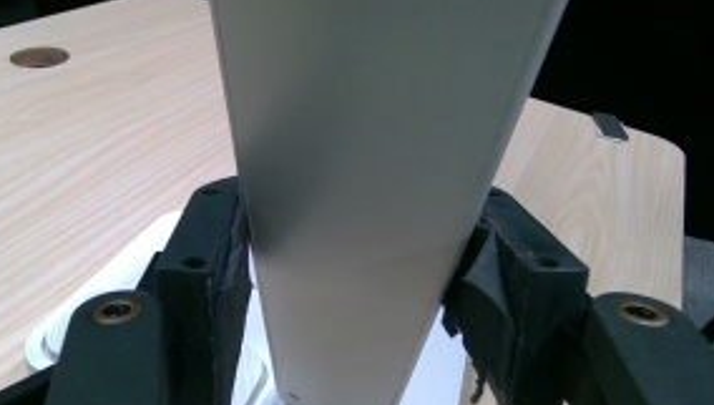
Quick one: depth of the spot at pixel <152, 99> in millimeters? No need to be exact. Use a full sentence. In camera coordinates, the spot at pixel <152, 99> has a depth of 422 mm.
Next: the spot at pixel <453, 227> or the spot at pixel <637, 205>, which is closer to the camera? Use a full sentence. Depth-wise, of the spot at pixel <453, 227> and the spot at pixel <637, 205>, the nearer is the spot at pixel <453, 227>.
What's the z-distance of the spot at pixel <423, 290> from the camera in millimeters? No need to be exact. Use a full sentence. The image puts the spot at pixel <423, 290> at a depth of 97 mm.
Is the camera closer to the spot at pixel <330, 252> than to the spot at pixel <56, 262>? yes
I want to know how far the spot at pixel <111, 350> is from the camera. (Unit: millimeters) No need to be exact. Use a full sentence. The camera depth at the spot at pixel <111, 350> is 61 mm.
